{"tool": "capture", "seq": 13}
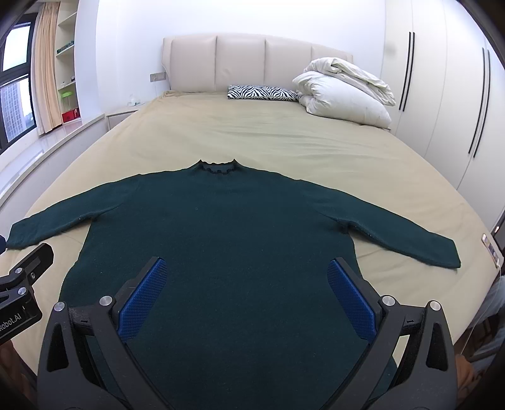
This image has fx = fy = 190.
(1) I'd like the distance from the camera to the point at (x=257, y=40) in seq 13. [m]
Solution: 1.38 m
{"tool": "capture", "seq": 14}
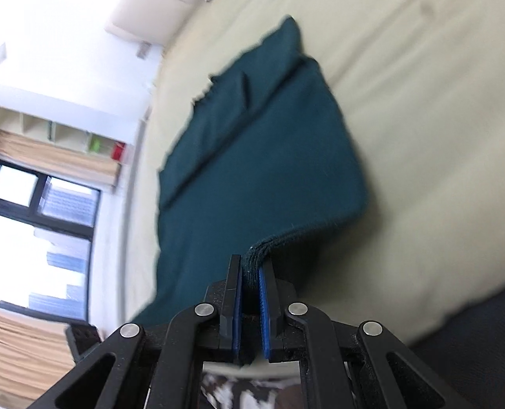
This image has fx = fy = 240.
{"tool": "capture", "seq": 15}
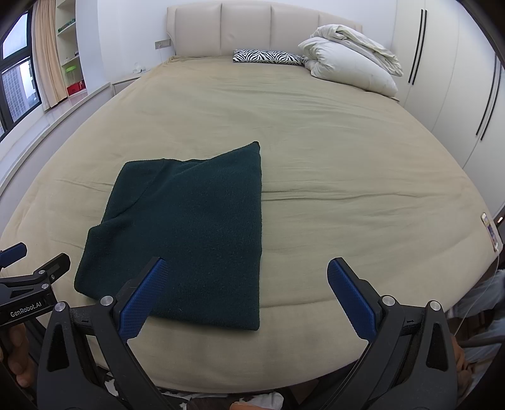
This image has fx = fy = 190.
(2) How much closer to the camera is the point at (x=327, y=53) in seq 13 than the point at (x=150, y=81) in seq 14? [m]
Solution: 0.65 m
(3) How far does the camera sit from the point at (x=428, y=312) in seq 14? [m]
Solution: 0.13 m
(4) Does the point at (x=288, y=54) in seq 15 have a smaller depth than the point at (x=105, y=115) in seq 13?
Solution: yes
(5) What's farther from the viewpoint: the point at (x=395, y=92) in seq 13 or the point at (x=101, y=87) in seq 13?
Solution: the point at (x=395, y=92) in seq 13
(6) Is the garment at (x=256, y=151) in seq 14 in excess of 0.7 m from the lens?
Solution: no
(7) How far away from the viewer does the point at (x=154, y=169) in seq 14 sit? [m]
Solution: 0.85 m
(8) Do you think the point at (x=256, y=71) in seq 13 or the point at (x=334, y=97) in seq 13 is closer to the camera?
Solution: the point at (x=334, y=97) in seq 13
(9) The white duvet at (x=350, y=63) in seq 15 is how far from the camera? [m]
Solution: 0.88 m
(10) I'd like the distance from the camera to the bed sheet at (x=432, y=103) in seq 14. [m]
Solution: 0.15 m
